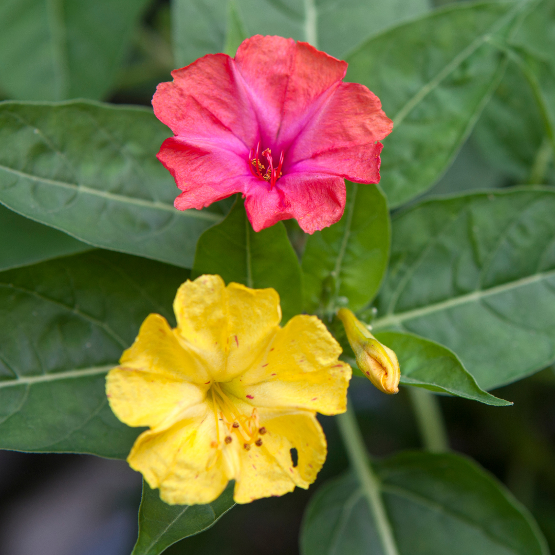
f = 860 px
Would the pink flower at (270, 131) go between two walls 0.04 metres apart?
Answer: yes
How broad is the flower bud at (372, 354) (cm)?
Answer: About 0.4 centimetres across.
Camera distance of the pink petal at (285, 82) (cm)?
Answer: The camera is 10.1 centimetres from the pink petal at (285, 82).
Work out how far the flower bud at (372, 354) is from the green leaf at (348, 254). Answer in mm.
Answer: Around 19 millimetres.
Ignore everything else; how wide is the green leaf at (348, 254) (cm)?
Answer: 1.1 centimetres or so.
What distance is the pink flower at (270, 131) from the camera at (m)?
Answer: Looks like 0.106 metres.
